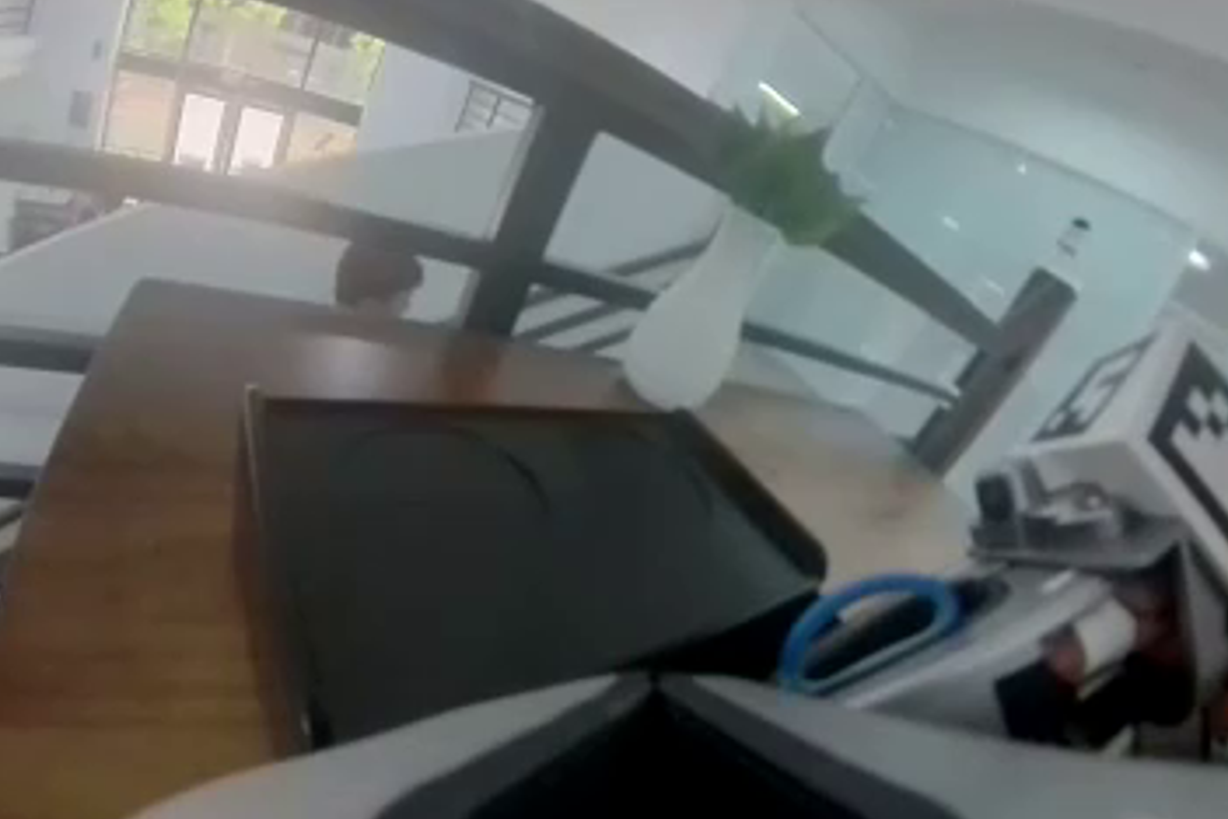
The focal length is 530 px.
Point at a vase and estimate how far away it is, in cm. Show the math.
Pixel: (683, 348)
Opposite edges: (665, 290), (740, 328)
Span in the image = sqrt((740 - 665)**2 + (328 - 290)**2) = 84 px
Physical span ~ 8.0 cm
Depth = focal length * physical span / span in the image = 530 * 8.0 / 84 = 50.5 cm
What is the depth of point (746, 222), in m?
0.452
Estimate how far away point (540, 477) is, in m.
0.233
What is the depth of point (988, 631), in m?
0.125
